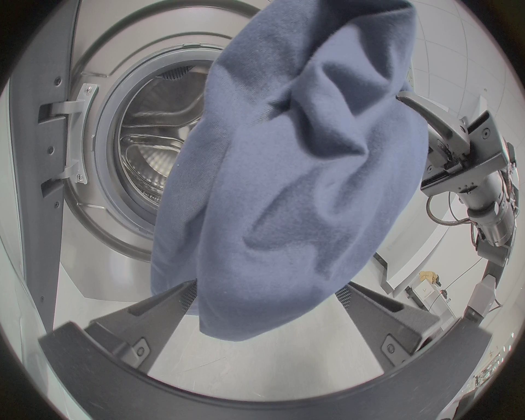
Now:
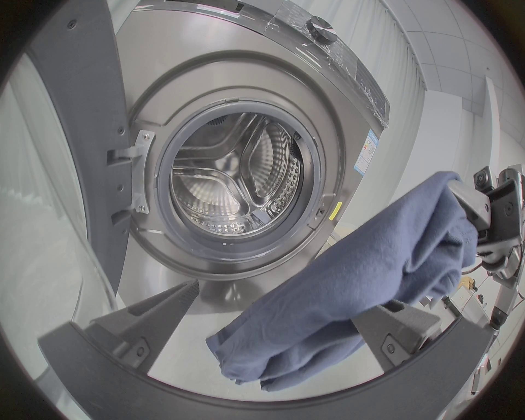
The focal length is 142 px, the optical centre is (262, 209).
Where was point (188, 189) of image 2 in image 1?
[148, 160]
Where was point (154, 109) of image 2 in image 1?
[101, 59]
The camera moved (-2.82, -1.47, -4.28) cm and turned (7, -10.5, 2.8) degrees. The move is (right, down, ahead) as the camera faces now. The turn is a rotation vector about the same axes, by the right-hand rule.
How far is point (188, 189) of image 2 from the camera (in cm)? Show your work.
Match in image 1: (148, 160)
Lens distortion: too large to triangulate
Depth ≈ 48.6 cm
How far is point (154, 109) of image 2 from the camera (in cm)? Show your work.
Match in image 1: (101, 59)
Lens distortion: too large to triangulate
Depth ≈ 14.0 cm
